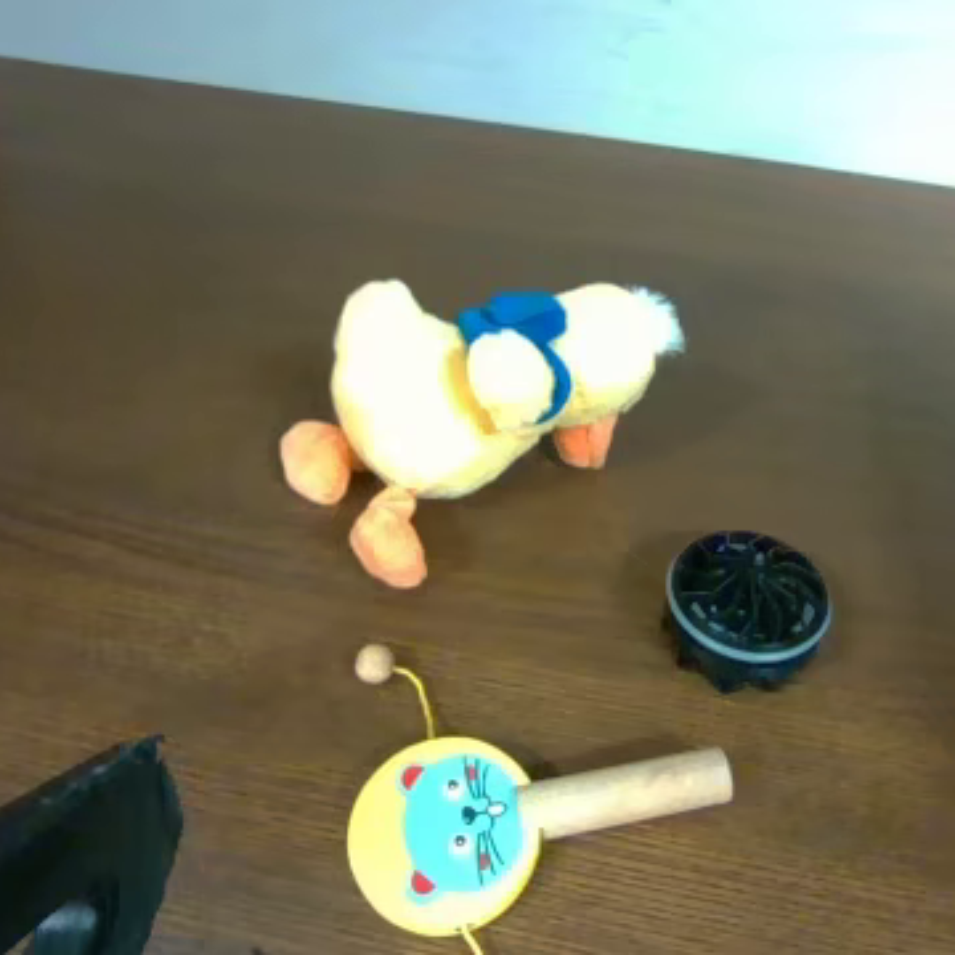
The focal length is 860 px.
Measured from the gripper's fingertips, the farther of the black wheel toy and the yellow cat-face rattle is the black wheel toy.
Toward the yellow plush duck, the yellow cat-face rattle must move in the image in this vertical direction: up.
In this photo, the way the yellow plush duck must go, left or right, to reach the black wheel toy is right.
